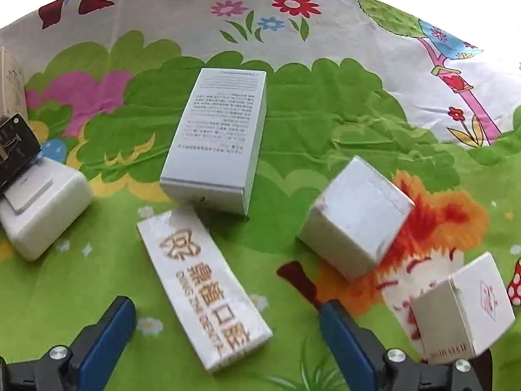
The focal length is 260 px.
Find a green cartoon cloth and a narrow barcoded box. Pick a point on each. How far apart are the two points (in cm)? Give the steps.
Green cartoon cloth: pixel (364, 79), depth ≈ 16.3 cm
Narrow barcoded box: pixel (222, 325), depth ≈ 9.9 cm
Offset across the image ≈ 19.1 cm
Depth offset = 16.3 - 9.9 = 6.4 cm
Distance = √(offset across the image² + depth offset²) = √(19.1² + 6.4²) = 20.1 cm
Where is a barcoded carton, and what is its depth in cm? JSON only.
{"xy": [210, 163], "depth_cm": 12.1}
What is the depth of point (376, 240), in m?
0.100
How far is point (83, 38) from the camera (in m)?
0.179
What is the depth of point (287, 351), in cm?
10.7
